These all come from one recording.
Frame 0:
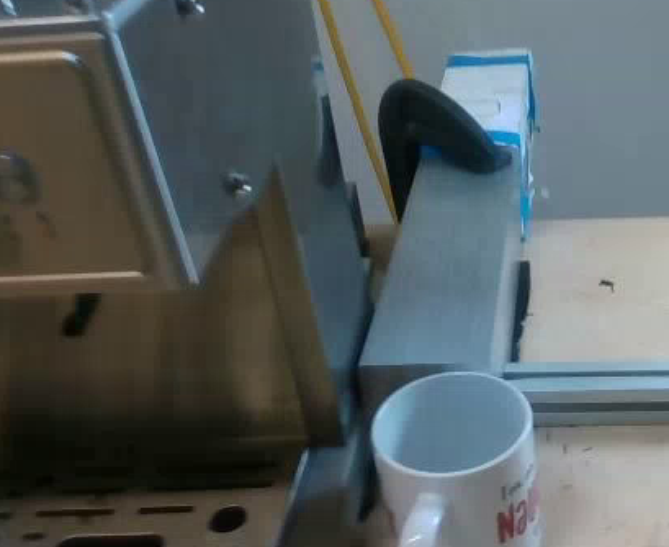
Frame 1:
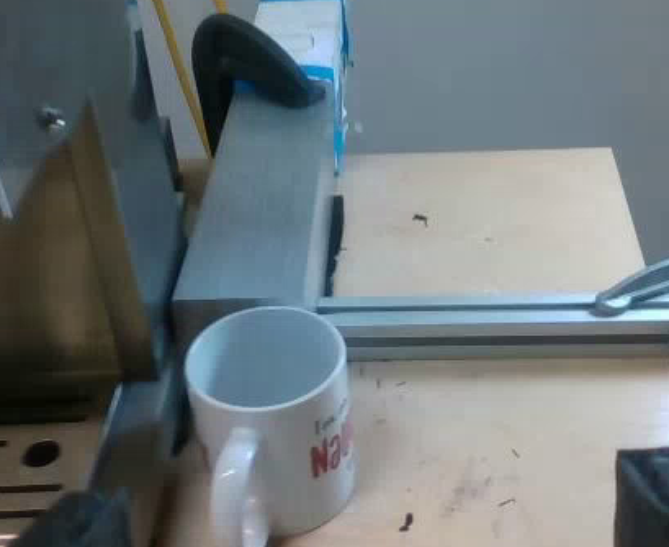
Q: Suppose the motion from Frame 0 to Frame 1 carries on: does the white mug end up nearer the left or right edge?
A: left
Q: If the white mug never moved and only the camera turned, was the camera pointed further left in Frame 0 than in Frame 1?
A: yes
